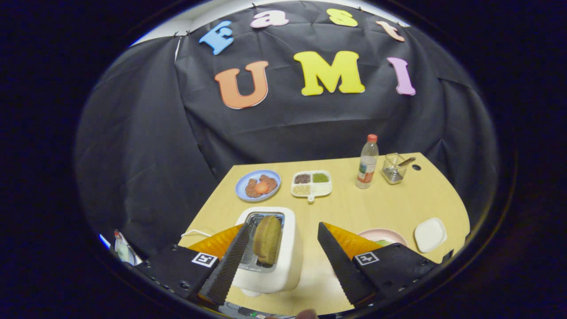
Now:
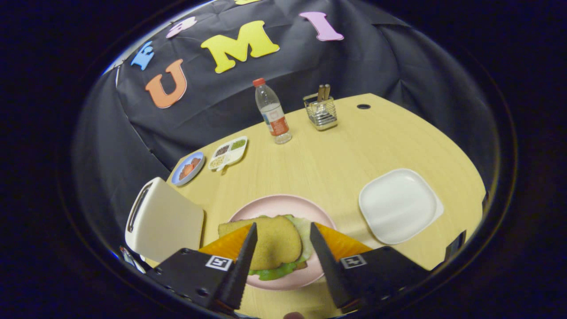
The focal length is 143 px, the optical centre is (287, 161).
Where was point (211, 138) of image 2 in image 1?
[274, 156]
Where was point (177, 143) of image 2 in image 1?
[233, 148]
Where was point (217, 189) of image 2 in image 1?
[308, 218]
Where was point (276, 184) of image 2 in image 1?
[366, 221]
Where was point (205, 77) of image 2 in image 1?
[288, 93]
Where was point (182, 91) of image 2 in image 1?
[260, 99]
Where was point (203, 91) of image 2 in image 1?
[282, 106]
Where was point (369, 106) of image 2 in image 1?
[420, 168]
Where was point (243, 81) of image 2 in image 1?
[324, 112]
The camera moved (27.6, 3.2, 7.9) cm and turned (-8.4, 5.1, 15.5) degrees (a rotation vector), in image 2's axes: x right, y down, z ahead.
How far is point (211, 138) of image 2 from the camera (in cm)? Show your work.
Match in image 1: (274, 156)
Lens distortion: too large to triangulate
Depth by eye ≈ 76.5 cm
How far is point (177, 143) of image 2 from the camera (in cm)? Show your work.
Match in image 1: (233, 148)
Lens distortion: too large to triangulate
Depth by eye ≈ 71.4 cm
